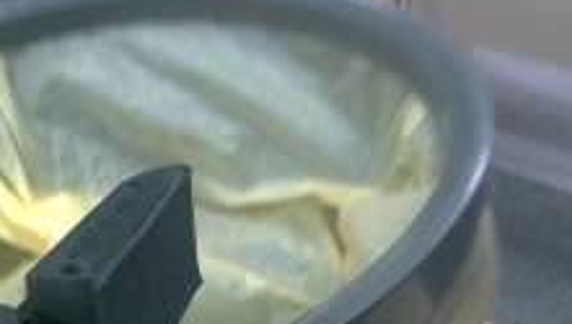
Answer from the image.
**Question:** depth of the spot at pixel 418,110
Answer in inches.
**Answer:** 8.5 in

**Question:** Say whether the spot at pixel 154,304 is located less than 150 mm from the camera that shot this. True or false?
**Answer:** true

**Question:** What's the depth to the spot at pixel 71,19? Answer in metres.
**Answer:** 0.289 m

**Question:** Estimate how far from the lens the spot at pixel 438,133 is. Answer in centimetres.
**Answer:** 19.9 cm

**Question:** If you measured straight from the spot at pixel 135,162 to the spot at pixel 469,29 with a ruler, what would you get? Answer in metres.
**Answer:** 1.463 m

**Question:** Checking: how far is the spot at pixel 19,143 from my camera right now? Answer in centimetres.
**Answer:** 28.5 cm

